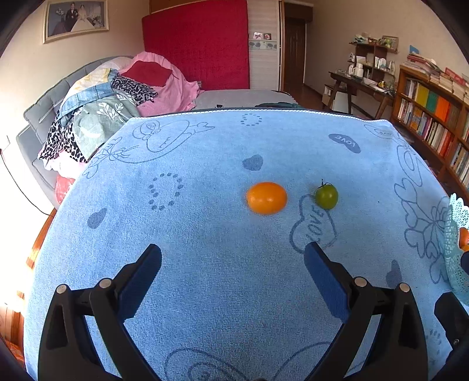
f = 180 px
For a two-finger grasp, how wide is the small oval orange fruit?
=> It measures about 4.4 centimetres.
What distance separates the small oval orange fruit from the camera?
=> 18.5 centimetres or so.
